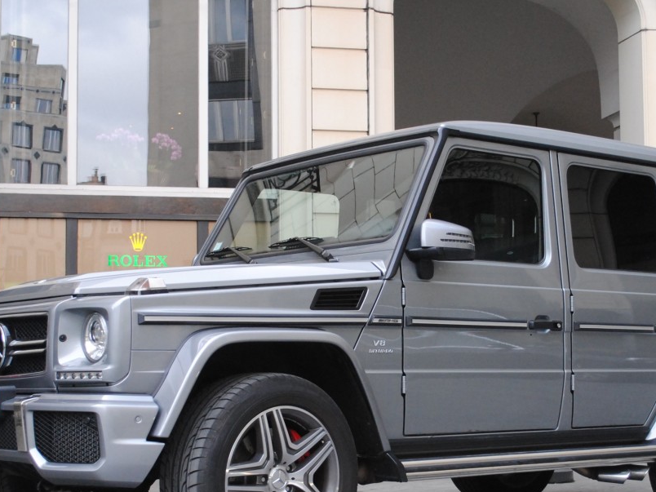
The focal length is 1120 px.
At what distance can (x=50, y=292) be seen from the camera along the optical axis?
4656 millimetres

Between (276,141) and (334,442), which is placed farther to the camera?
(276,141)

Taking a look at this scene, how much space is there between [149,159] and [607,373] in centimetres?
734

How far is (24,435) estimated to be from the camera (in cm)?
439

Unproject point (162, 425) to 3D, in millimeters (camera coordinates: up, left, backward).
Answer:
(-678, 624, -4235)

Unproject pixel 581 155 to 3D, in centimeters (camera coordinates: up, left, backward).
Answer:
(48, -134, -591)

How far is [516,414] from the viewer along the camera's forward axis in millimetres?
5329

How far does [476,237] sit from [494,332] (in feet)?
1.55

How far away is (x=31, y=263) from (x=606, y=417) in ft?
24.1

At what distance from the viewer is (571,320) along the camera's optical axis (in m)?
5.61

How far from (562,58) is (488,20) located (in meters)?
1.47

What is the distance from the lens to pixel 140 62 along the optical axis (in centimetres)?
1223

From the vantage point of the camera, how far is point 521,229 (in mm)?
5561

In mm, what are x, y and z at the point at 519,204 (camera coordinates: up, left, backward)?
(207, -952, -5570)

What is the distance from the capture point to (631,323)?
5.86m

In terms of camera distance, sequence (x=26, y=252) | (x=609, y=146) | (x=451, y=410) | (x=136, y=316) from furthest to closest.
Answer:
(x=26, y=252) > (x=609, y=146) > (x=451, y=410) > (x=136, y=316)

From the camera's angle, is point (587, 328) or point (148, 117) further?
point (148, 117)

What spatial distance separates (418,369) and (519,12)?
526 inches

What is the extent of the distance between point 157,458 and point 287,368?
84 cm

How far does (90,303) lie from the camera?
439 centimetres

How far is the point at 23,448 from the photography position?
439 centimetres

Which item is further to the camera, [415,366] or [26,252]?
[26,252]

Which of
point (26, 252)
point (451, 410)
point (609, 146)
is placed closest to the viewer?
point (451, 410)
